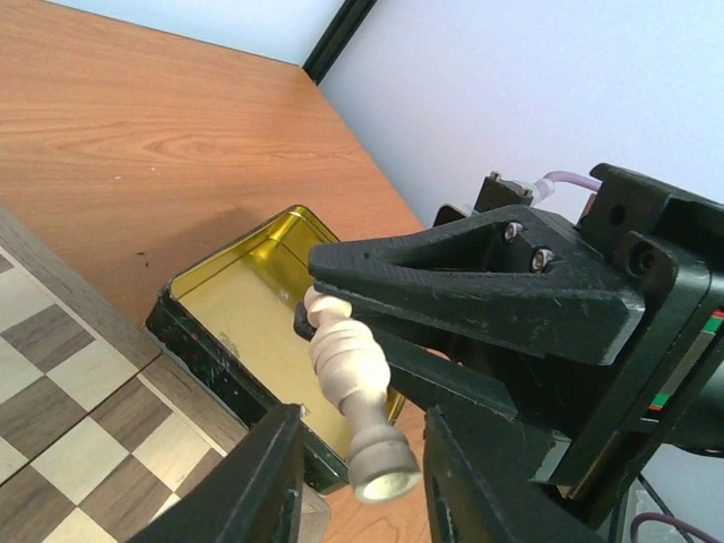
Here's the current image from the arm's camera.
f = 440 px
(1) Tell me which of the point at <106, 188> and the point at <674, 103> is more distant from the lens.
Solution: the point at <674, 103>
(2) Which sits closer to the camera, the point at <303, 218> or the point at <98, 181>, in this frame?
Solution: the point at <98, 181>
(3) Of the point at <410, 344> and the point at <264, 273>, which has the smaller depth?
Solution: the point at <410, 344>
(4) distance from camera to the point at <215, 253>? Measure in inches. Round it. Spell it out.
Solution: twelve inches
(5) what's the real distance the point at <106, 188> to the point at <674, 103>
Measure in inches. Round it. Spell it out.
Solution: twenty-four inches
